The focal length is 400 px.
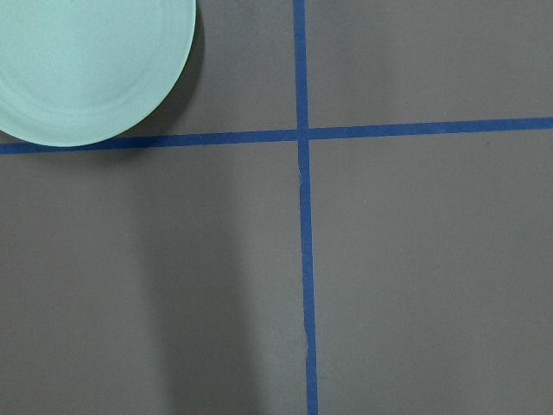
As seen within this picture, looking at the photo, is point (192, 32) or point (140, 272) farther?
point (140, 272)

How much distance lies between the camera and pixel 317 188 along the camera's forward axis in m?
0.365

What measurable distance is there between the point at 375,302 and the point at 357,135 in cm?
15.5

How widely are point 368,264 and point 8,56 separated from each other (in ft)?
1.228

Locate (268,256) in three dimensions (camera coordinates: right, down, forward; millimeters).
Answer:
(-8, 47, 371)

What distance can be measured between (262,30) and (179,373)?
328 mm

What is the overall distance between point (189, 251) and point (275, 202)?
9.2 cm

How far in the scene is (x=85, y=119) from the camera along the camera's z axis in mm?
352

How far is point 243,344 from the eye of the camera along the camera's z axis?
0.379 m

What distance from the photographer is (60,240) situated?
375 mm

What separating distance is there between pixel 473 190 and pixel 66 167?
0.374m

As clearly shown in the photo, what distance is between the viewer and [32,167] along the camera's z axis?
370 mm

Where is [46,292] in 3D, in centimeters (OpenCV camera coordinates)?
(-22.0, 8.3, 38.0)

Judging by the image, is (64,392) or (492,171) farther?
(64,392)

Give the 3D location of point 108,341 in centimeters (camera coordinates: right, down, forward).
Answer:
(-16.2, 13.0, 38.2)

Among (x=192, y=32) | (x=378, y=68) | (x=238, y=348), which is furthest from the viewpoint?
(x=238, y=348)

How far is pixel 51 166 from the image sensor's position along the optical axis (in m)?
0.370

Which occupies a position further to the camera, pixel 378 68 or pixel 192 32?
pixel 378 68

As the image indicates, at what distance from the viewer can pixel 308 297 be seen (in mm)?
374

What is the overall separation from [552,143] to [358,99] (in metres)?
0.178

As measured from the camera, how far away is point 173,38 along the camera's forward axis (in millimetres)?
343

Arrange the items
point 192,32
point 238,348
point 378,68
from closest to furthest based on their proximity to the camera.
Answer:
point 192,32 < point 378,68 < point 238,348

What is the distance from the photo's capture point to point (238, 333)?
378mm
